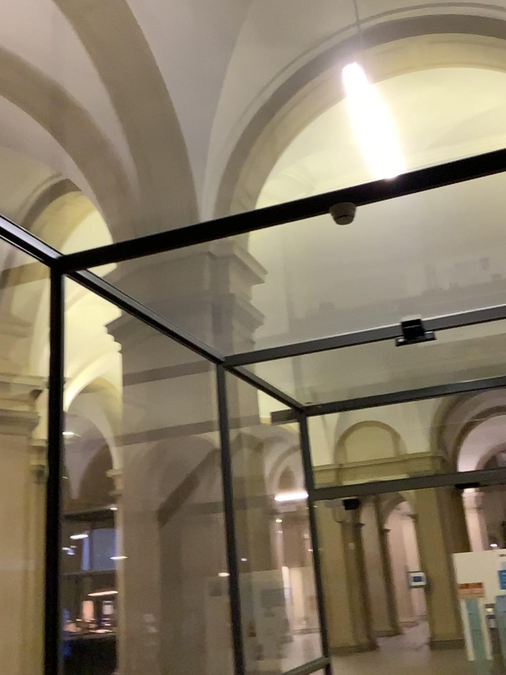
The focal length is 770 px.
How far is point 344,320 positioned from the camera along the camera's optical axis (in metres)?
4.85

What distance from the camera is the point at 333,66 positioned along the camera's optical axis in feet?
7.94

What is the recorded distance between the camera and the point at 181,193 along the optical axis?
314cm

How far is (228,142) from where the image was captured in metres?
2.80

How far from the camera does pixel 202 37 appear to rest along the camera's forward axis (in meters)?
2.26

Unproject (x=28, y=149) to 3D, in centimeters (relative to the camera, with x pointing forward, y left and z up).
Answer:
(280, 82, 68)

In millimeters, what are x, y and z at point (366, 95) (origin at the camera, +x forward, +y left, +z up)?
(2587, -385, 822)

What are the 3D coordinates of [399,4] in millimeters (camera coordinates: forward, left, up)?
(2180, -420, 958)

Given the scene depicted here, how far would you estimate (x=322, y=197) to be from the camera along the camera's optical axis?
10.5 feet

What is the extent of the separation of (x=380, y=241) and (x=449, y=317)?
1372 millimetres

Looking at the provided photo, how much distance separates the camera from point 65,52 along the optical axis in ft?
7.42

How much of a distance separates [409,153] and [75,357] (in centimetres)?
172

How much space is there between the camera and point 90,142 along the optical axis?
2.73 m

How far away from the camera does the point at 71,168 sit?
112 inches
